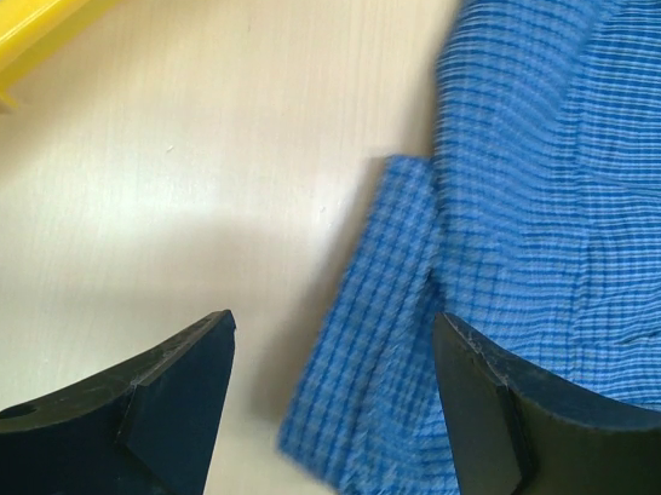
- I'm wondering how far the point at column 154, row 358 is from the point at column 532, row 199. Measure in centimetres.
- 22.9 centimetres
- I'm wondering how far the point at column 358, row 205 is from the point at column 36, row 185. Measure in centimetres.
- 15.4 centimetres
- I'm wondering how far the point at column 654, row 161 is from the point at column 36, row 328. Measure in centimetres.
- 36.4 centimetres
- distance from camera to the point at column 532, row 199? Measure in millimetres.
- 265 millimetres
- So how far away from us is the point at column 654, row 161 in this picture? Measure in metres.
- 0.296 metres
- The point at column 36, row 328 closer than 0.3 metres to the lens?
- yep
